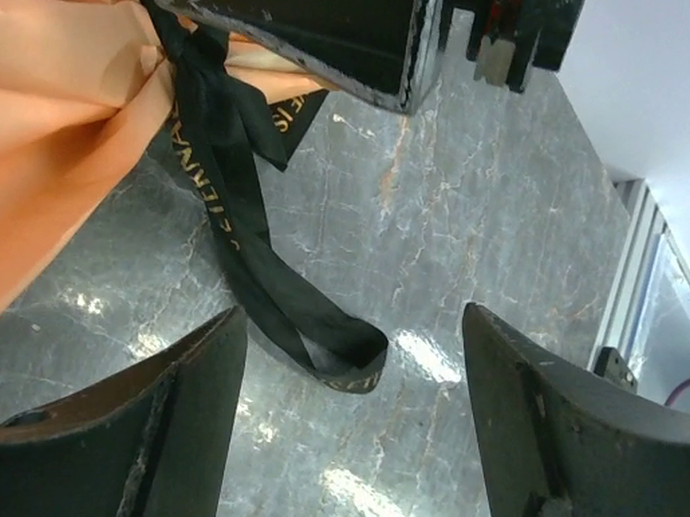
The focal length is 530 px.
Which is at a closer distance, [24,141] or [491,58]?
[491,58]

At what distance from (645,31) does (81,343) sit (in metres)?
0.491

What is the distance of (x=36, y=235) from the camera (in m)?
0.155

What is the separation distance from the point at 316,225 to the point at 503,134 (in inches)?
7.85

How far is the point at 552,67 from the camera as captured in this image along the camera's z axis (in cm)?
10.4

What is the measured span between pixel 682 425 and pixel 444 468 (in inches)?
11.59

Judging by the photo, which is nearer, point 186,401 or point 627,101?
point 186,401

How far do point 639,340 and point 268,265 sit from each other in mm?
448

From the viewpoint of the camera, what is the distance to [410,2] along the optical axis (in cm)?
10.4

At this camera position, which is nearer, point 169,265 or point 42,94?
point 42,94

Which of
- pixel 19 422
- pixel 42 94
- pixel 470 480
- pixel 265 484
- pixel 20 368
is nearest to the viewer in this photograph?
pixel 19 422

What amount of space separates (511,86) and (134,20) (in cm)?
12.9

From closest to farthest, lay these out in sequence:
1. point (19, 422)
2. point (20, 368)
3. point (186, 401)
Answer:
point (19, 422) < point (186, 401) < point (20, 368)

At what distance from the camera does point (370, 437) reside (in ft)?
0.980

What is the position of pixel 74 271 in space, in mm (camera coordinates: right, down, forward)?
(-106, 5, 208)

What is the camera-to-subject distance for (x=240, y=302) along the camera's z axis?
0.252m

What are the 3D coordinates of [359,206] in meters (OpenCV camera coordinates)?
(0.009, -0.030, 0.305)

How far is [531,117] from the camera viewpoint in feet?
1.419

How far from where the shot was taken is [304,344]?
0.896 feet

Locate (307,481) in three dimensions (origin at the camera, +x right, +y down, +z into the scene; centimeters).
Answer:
(-1.9, 11.4, 27.0)

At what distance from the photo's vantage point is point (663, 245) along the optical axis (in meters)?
0.589

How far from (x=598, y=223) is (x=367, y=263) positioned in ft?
0.994

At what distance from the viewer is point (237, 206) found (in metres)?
0.226
